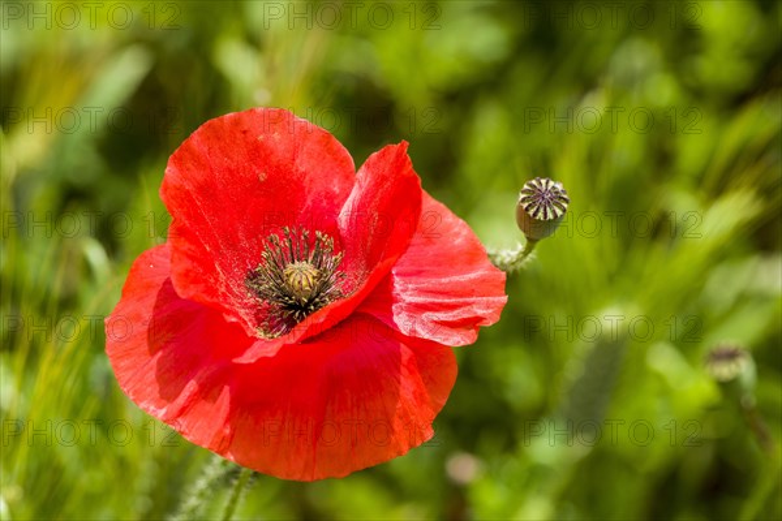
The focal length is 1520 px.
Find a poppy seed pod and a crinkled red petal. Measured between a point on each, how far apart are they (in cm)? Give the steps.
Poppy seed pod: pixel (541, 207), depth ≈ 27.5 cm
Crinkled red petal: pixel (280, 391), depth ≈ 26.0 cm
Difference across the image ≈ 5.6 cm
Depth difference = 27.5 - 26.0 = 1.5 cm
Distance = sqrt(difference across the image^2 + depth difference^2) = sqrt(5.6^2 + 1.5^2) = 5.8 cm
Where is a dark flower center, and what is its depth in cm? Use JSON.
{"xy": [295, 279], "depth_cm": 28.4}
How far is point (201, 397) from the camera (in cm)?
25.8
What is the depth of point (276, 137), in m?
0.279
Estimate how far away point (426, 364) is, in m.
0.265
